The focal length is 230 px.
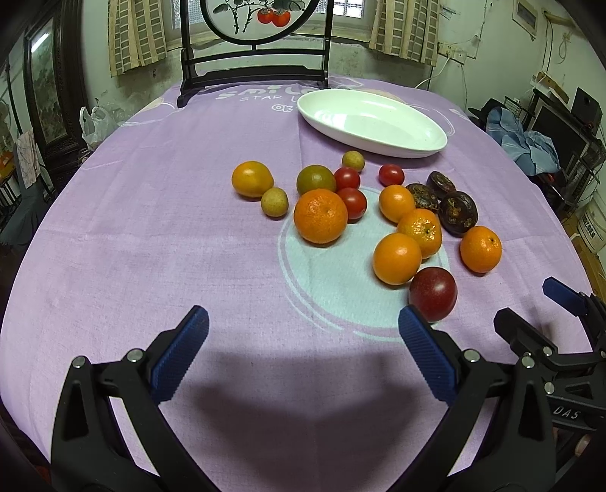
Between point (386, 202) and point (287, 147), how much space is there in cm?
15.4

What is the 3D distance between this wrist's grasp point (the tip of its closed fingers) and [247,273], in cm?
6.2

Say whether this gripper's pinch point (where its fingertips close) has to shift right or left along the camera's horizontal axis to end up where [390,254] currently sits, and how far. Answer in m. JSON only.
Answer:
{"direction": "right", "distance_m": 0.062}

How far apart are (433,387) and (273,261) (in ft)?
0.471

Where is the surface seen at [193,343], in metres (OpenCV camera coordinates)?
(-0.048, 0.046, 0.088)

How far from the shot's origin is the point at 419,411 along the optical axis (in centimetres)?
10.9

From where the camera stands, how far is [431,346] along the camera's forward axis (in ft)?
0.243

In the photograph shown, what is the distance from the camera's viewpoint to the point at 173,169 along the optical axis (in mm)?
253

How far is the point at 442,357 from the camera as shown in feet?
0.213

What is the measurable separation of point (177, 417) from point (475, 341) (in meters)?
0.229

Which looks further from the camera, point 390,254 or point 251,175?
point 251,175

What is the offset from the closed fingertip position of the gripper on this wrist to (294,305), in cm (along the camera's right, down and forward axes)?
(-0.5, 1.2, 3.0)

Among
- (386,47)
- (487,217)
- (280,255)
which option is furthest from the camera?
(386,47)

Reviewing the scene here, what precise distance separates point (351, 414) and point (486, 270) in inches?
6.80

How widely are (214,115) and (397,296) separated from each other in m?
0.402

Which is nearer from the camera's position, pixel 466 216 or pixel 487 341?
pixel 487 341

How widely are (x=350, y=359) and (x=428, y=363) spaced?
0.071 m

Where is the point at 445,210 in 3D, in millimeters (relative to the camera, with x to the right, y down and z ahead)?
(148, -31, 207)

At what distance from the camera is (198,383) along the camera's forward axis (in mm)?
120

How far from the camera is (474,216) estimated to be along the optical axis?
0.188 meters

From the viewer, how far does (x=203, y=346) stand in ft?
0.448

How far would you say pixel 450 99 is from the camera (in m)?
0.965

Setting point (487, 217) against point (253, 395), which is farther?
point (487, 217)

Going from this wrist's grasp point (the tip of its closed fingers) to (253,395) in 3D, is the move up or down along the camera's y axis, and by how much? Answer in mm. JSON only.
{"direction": "down", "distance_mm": 62}

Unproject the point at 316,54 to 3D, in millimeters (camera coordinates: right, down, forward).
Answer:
(31, -433, 415)

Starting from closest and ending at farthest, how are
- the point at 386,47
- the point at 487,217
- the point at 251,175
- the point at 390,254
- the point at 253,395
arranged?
the point at 253,395
the point at 390,254
the point at 251,175
the point at 487,217
the point at 386,47

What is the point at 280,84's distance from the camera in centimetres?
48.0
